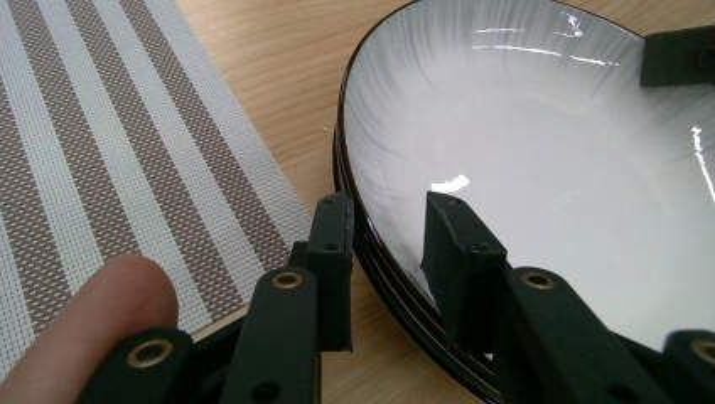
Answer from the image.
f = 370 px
depth reading for the plate seen at 540,159 ... 17.0 cm
nearer of the spot at pixel 140,169 and the spot at pixel 346,167 ... the spot at pixel 346,167
the spot at pixel 466,59 distance from viewpoint ... 17.6 cm
the spot at pixel 22,86 depth (from camera) ... 15.2 cm
